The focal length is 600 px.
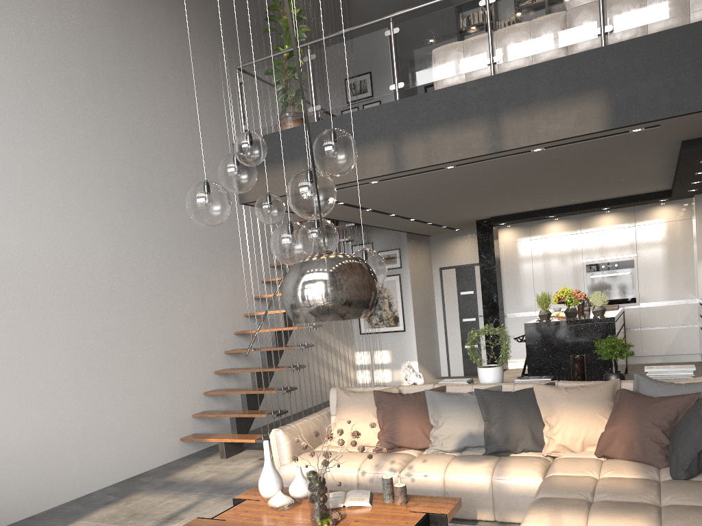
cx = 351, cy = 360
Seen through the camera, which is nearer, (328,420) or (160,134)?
(328,420)

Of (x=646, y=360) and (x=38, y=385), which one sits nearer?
(x=38, y=385)

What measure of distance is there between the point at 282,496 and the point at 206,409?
3.89 metres

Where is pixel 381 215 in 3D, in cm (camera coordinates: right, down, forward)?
(40, -189, 780)

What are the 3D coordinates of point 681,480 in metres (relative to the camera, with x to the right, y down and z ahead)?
(1.84, 0.67, 3.34)

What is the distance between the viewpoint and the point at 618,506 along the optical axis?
303 cm

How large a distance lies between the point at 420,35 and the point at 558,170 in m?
1.88

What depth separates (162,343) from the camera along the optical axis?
662 cm

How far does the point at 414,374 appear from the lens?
5.34 metres

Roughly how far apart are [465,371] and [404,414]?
6.76 meters

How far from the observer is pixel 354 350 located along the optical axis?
35.5 ft

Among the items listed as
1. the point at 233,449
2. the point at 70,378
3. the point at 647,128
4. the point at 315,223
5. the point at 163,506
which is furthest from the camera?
the point at 233,449

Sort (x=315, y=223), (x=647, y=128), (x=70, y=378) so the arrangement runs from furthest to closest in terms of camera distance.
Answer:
(x=70, y=378)
(x=647, y=128)
(x=315, y=223)

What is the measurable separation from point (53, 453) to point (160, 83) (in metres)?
4.23

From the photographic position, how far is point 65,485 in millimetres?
5470

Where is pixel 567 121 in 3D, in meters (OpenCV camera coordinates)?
(1.66, -1.83, 4.60)

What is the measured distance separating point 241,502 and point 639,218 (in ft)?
24.5

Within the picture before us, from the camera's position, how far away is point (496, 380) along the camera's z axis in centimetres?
498

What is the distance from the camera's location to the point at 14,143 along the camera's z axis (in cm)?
517

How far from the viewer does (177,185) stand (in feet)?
22.8

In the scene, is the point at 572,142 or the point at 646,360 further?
the point at 646,360

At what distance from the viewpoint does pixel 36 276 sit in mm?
5309

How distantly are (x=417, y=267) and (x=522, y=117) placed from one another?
5.82m
